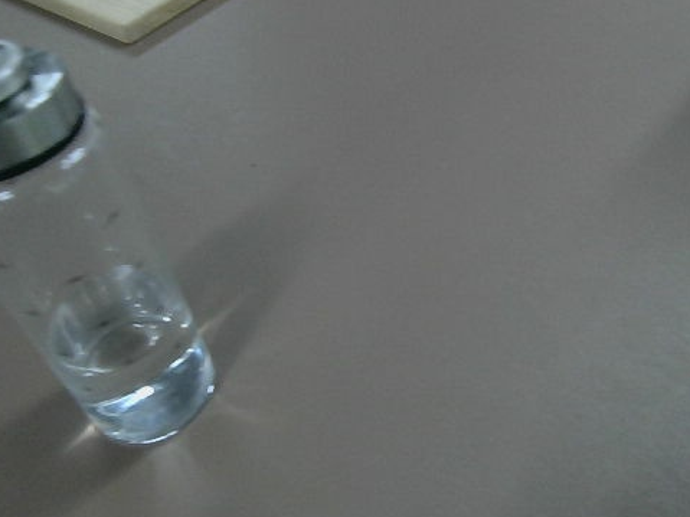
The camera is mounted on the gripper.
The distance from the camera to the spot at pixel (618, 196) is 37 cm.
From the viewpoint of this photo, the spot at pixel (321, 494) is 27 cm away.
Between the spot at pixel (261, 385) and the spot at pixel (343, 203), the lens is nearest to the spot at pixel (261, 385).
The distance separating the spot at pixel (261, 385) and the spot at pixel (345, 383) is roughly 4 cm.
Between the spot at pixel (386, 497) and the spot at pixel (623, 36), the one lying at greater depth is the spot at pixel (623, 36).
